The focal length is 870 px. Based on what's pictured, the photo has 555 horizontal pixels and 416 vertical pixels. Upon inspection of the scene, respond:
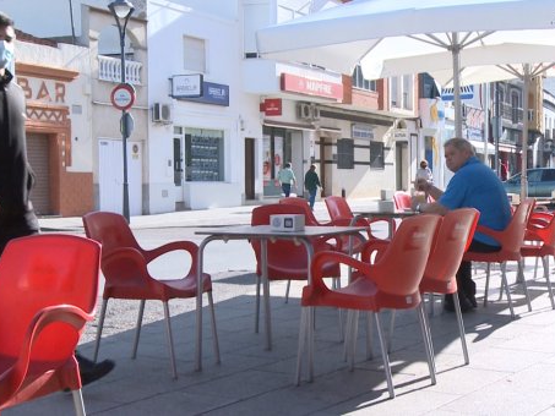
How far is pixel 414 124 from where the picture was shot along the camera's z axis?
4483 cm

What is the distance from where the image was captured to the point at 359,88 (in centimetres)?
3705

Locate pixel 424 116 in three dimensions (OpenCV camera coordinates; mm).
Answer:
(7658, -4756, 45309)

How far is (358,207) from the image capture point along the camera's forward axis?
30.8 metres

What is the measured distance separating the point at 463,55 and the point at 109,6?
12998 millimetres

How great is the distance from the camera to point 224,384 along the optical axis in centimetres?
517

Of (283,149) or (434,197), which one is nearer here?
(434,197)

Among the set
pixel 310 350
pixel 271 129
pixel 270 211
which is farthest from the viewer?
pixel 271 129

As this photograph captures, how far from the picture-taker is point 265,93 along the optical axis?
30.7 meters

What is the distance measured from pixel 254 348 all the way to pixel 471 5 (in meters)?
3.19

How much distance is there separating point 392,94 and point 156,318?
35.0 meters

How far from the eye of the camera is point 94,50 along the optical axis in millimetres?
24565

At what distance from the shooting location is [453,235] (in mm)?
5474

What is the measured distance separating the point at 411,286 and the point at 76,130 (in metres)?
20.1

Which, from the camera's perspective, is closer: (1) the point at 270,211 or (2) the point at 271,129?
(1) the point at 270,211

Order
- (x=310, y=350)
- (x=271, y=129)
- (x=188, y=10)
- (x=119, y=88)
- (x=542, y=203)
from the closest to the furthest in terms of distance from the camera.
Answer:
(x=310, y=350) → (x=542, y=203) → (x=119, y=88) → (x=188, y=10) → (x=271, y=129)

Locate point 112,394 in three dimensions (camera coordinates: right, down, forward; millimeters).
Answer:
(-931, 1052, 4964)

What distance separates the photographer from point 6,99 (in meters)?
4.71

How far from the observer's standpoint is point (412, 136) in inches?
1762

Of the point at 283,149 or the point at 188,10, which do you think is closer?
the point at 188,10

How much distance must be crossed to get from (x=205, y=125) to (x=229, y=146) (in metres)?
1.63

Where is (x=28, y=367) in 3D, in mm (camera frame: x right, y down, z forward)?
(-912, 587, 3247)

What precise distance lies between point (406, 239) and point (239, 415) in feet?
4.35
